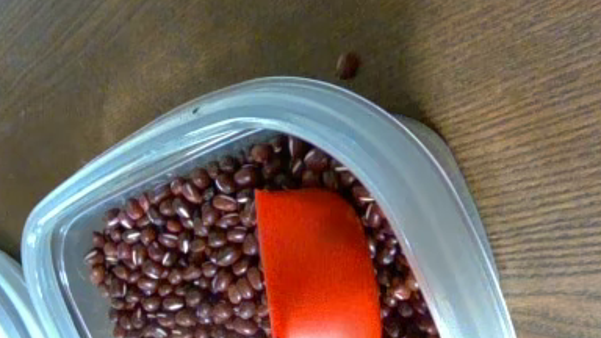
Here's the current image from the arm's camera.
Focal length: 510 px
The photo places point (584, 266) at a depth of 5.9 inches.
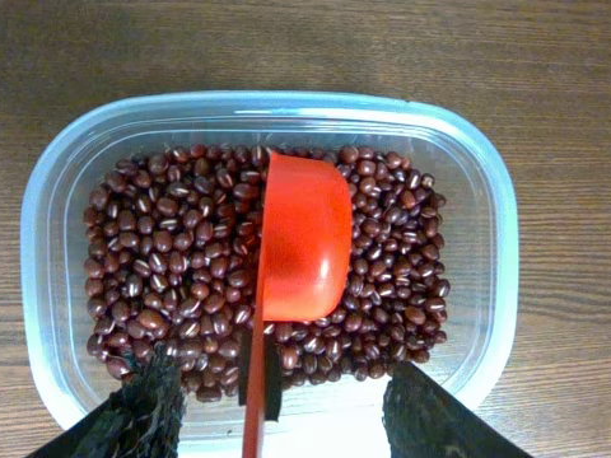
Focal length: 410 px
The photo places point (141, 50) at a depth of 7.4 inches.
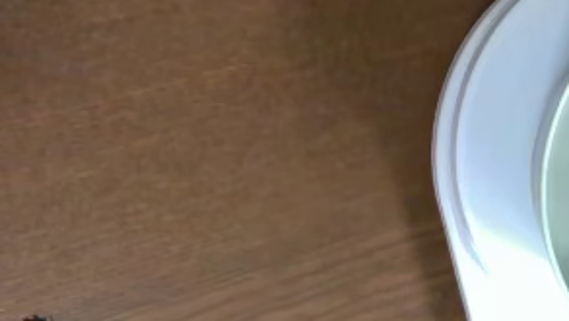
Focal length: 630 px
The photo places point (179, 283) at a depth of 10.1 inches.
